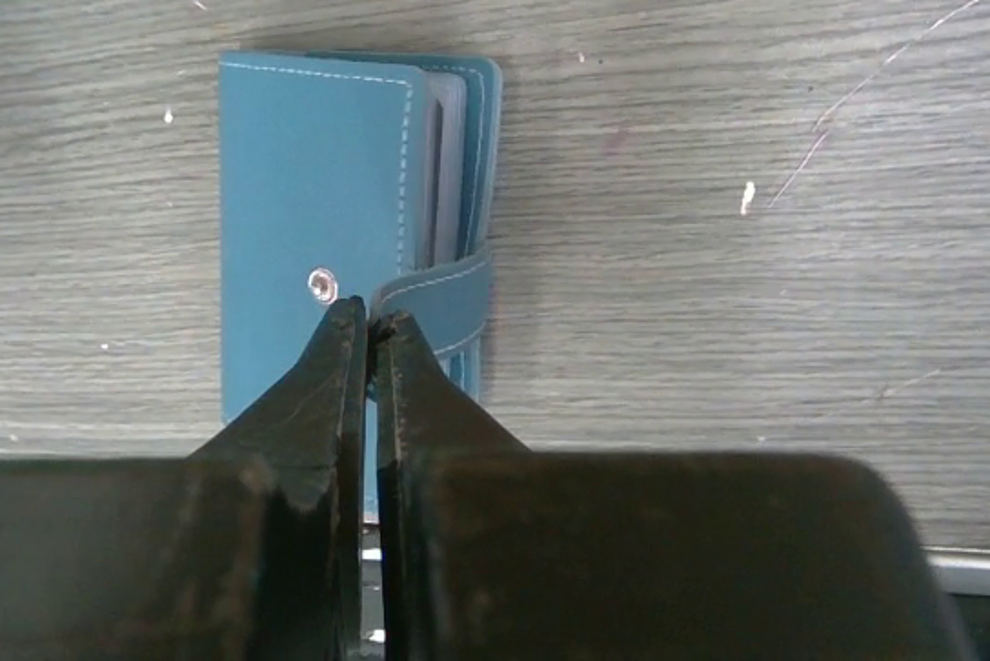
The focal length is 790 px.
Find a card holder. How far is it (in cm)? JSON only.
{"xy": [323, 113], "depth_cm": 17.7}
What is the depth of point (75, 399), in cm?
25.6
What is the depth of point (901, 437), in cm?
19.8
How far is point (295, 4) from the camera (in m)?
0.211
